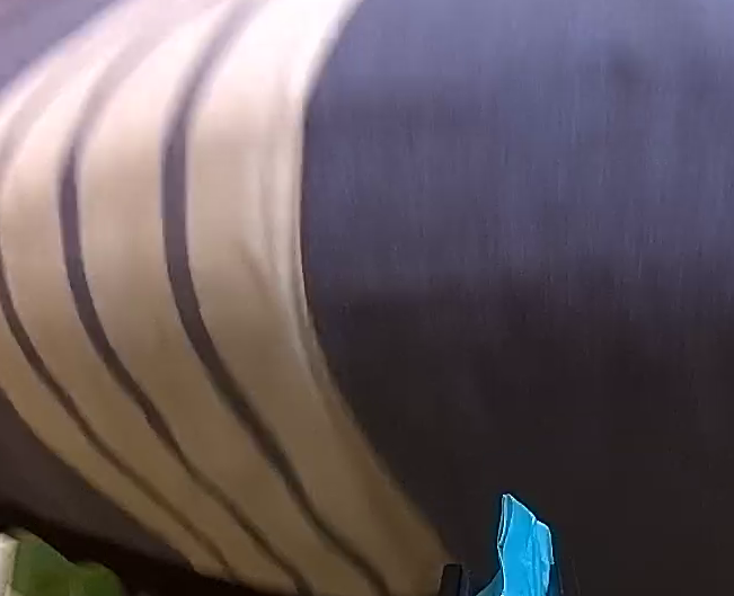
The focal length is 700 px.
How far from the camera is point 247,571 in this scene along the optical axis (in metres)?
0.364

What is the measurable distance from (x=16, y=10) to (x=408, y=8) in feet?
1.857

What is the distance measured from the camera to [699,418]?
160mm

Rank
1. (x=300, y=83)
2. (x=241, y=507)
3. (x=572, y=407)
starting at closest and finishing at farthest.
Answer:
(x=572, y=407)
(x=300, y=83)
(x=241, y=507)

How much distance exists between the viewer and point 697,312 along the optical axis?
0.489ft

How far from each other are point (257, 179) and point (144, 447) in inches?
5.72

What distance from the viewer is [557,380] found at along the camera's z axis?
0.172m

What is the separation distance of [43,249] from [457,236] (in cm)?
16.0

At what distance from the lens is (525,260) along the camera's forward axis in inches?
6.49

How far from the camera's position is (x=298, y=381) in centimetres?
21.2

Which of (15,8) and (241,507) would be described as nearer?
(241,507)

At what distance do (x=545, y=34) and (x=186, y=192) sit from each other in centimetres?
11.3

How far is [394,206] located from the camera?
0.178m

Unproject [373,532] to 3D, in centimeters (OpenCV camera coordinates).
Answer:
(0.1, 9.4, 27.1)

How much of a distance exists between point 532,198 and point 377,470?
0.370 ft

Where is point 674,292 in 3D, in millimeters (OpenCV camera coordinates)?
(71, -3, 150)

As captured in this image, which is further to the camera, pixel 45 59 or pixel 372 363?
pixel 45 59

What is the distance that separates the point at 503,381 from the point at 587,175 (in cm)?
5.8

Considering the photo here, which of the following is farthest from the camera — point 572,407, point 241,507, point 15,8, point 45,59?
point 15,8

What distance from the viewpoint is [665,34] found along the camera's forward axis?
16.0 cm

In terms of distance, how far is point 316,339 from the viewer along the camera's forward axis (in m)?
0.198

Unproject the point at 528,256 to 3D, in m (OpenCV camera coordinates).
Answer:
(0.038, -0.010, 0.164)

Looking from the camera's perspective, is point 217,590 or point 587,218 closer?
point 587,218
